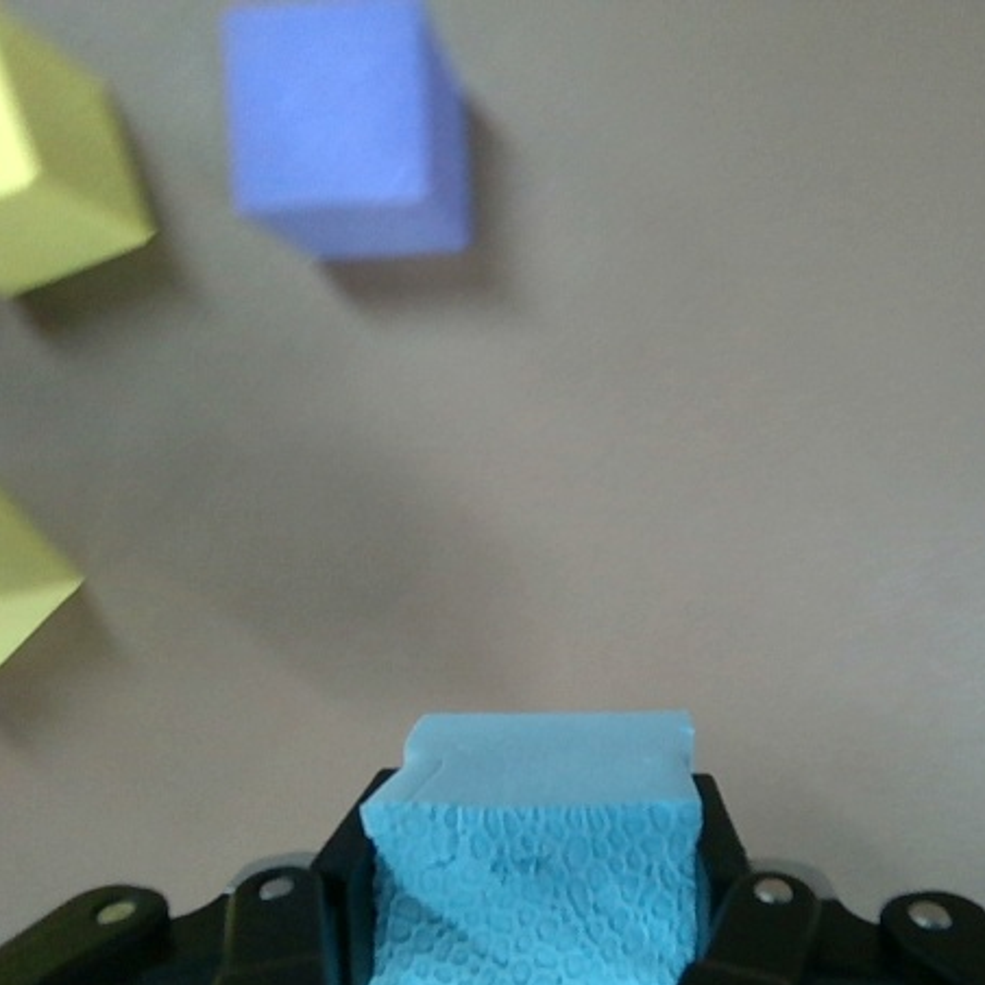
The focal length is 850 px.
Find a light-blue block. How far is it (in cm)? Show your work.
Location: (528, 874)
Endpoints: (378, 879), (700, 879)
Span in pixels = 700 − 378 = 322 px
Physical span ≈ 5.0 cm
Distance from the camera = focal length × physical span / span in pixels = 850 × 5.0 / 322 = 13.2 cm
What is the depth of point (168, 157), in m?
0.312
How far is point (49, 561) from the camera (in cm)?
31.8
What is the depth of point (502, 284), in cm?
30.8
